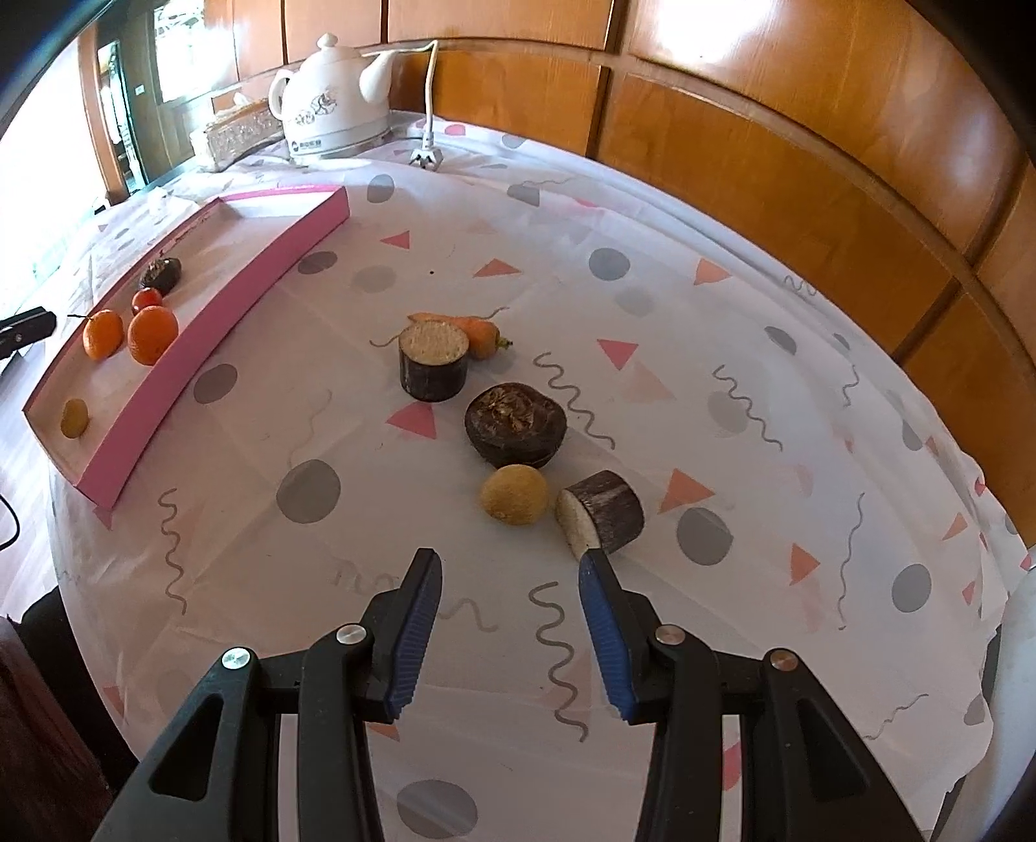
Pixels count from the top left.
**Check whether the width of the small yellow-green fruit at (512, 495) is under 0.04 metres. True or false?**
True.

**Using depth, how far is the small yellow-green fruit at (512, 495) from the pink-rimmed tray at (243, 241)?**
It comes to 0.339 metres.

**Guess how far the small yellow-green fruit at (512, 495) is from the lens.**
Depth: 0.157 metres.

